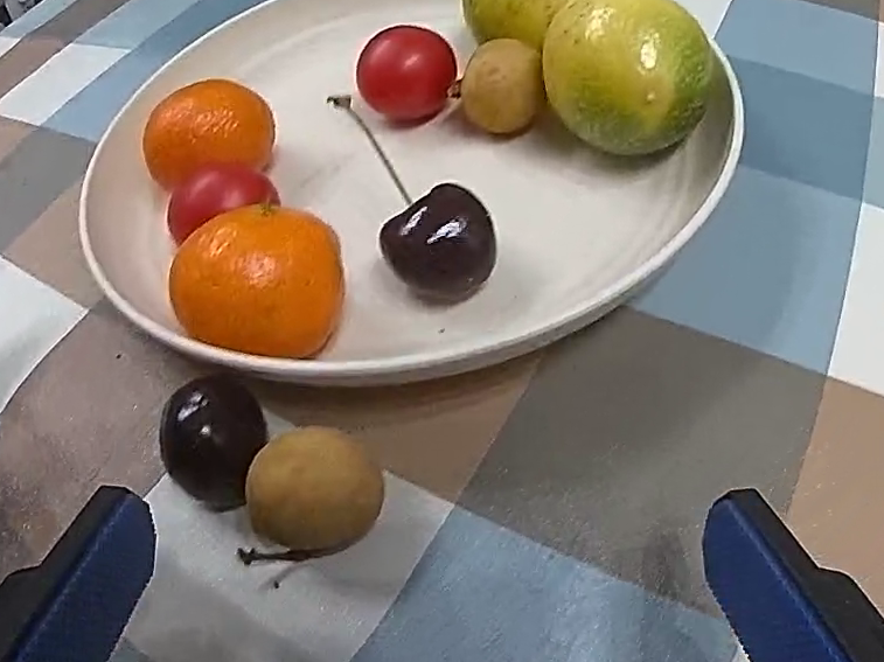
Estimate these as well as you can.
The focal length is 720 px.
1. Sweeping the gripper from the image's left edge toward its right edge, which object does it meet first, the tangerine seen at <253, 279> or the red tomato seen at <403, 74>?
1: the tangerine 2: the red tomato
1
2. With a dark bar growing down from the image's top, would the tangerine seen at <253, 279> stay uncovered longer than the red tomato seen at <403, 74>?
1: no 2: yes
2
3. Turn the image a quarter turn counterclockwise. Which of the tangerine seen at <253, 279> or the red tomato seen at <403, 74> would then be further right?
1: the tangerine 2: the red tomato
1
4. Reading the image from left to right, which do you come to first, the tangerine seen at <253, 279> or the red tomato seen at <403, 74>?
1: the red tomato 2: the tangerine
2
